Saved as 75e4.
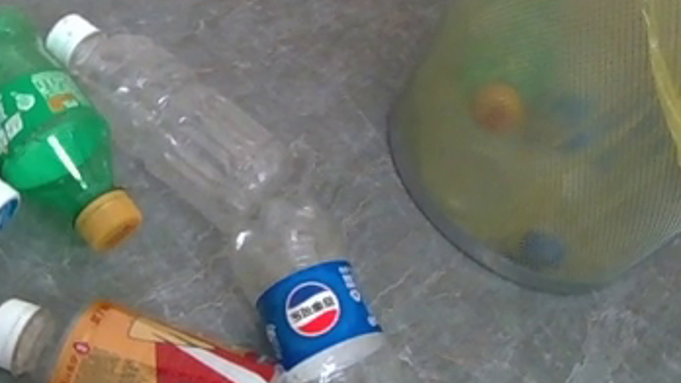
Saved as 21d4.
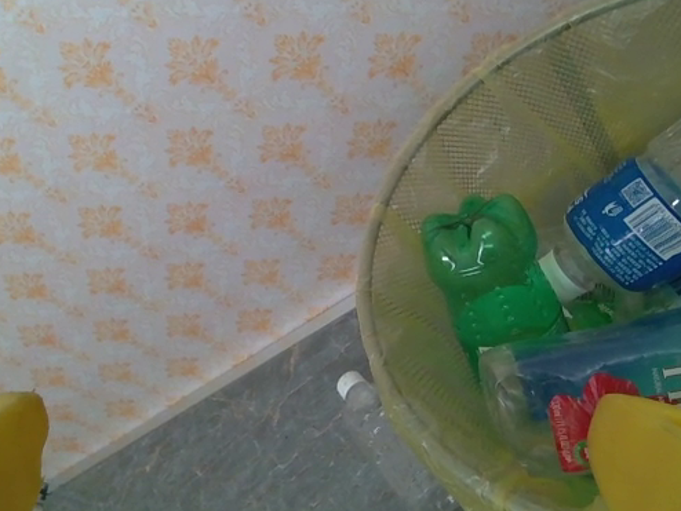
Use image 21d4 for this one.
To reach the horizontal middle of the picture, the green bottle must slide left.
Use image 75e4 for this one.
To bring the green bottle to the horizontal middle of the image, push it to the right.
